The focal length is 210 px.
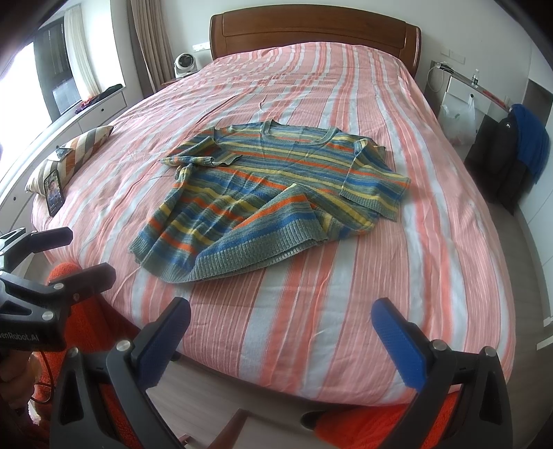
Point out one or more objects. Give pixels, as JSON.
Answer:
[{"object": "striped pillow", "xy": [69, 155]}, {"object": "wooden headboard", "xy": [315, 32]}, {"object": "phone", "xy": [54, 192]}, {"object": "small white fan", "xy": [184, 63]}]

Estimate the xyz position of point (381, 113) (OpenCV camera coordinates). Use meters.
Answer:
(0.340, -0.372, 0.572)

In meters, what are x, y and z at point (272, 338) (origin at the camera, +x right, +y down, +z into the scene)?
(-0.005, 0.127, 0.212)

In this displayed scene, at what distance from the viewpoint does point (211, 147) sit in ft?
1.333

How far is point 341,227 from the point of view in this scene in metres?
0.265

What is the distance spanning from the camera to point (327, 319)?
21.7 cm

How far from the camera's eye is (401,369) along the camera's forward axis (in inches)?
2.51

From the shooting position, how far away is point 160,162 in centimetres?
42.4

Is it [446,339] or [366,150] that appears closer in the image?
[446,339]

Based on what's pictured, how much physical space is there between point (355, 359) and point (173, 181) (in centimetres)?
41.3

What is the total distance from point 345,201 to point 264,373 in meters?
0.252

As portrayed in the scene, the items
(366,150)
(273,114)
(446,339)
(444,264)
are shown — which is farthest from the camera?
(273,114)

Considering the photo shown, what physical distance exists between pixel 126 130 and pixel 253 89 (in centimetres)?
53.8

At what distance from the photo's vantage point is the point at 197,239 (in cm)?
27.1

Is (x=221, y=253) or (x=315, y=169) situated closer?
(x=221, y=253)

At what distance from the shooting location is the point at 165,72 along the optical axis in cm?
172.1

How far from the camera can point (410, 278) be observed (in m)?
0.235

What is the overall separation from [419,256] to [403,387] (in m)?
0.183
